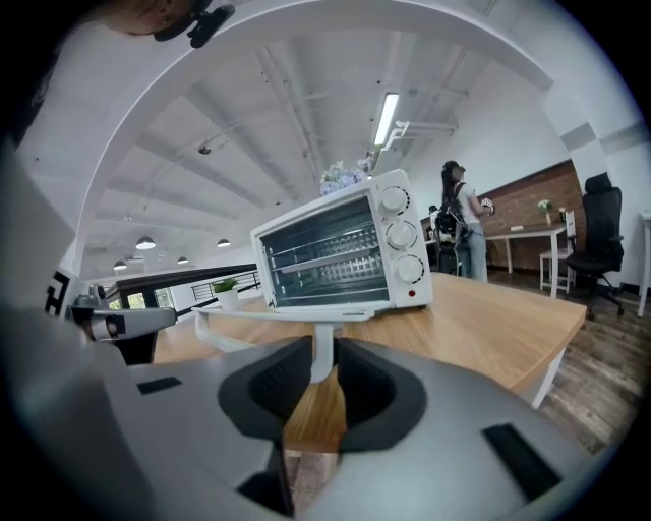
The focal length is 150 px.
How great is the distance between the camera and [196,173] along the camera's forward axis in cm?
275.7

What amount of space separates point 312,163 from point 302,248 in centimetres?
414.3

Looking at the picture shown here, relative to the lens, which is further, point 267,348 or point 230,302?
point 230,302

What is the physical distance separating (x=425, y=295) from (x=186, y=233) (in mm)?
8561

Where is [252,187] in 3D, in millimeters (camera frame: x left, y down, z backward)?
(2565, -2542, -4580)

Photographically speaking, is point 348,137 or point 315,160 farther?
point 315,160

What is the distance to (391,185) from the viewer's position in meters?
0.246

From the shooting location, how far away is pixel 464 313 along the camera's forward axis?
8.28 inches

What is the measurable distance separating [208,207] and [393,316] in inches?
262.82

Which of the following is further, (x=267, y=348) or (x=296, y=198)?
(x=296, y=198)

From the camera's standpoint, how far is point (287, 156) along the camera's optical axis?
3.419 meters

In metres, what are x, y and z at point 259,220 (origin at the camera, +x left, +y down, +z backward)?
(3.024, -1.870, -6.295)

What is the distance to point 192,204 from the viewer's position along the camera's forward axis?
4013mm

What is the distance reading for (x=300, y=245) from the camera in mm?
400

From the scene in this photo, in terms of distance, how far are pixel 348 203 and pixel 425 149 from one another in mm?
4712

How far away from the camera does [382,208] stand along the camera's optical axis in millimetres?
257

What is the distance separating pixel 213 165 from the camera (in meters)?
2.949

